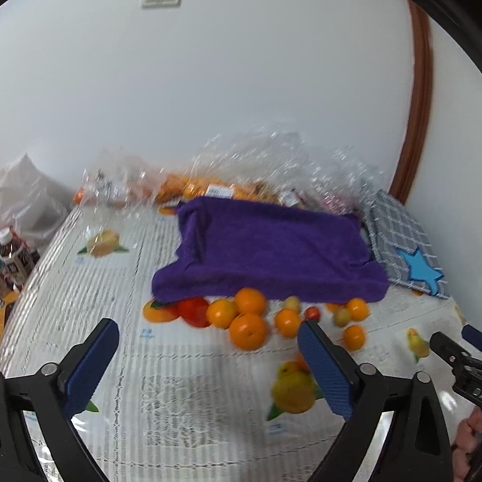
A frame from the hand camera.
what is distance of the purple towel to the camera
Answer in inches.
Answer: ~14.6 inches.
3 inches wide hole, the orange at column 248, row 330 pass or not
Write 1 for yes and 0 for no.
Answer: 1
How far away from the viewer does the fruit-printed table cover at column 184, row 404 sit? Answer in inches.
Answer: ~7.2 inches.
